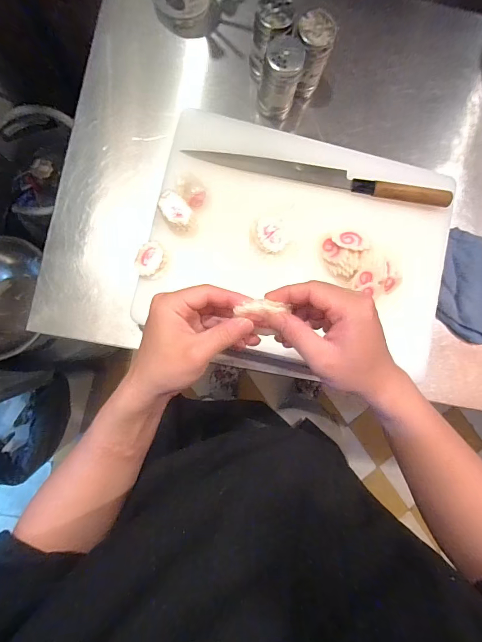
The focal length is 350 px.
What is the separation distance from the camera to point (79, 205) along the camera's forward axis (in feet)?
1.59

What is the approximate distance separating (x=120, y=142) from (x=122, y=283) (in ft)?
0.67

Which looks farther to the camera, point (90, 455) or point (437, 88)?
point (437, 88)

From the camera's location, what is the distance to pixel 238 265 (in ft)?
1.49

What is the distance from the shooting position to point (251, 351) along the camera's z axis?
43.8 cm

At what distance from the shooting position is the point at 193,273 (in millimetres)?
451

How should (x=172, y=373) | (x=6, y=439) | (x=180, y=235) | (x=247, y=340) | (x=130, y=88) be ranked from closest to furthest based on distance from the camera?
1. (x=172, y=373)
2. (x=247, y=340)
3. (x=180, y=235)
4. (x=130, y=88)
5. (x=6, y=439)

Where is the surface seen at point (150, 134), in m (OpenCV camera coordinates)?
(-0.133, -0.272, 0.505)

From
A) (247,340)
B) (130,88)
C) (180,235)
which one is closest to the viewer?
(247,340)

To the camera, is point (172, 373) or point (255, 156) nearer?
point (172, 373)

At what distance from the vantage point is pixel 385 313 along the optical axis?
477 millimetres

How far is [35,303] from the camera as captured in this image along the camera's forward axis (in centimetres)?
46.9

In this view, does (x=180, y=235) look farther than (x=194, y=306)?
Yes

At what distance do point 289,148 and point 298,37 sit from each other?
125mm

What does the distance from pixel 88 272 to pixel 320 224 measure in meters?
0.32

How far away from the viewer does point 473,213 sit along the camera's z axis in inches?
21.17

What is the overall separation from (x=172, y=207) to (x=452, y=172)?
1.430 feet

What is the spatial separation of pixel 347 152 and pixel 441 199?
0.14 meters

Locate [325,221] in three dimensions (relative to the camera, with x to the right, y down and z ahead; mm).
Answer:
(110, -131, 454)

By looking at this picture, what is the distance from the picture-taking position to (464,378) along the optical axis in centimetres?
51.1

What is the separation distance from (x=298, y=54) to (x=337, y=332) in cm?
37.6

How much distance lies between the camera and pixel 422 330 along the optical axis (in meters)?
0.49

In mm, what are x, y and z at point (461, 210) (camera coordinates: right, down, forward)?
(344, -172, 538)
